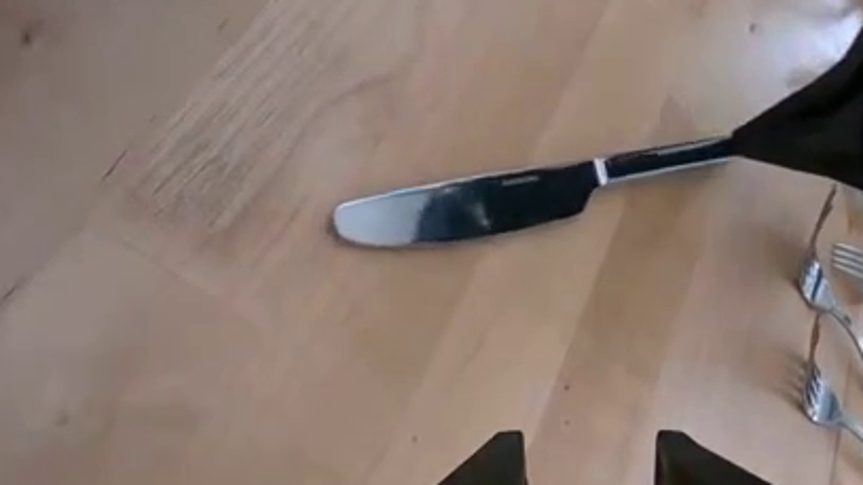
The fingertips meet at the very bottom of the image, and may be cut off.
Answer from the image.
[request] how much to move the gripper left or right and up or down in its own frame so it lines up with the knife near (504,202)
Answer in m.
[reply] You'd move 0.019 meters left and 0.021 meters up.
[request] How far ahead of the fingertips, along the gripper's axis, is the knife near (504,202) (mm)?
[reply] About 139 millimeters along the axis.
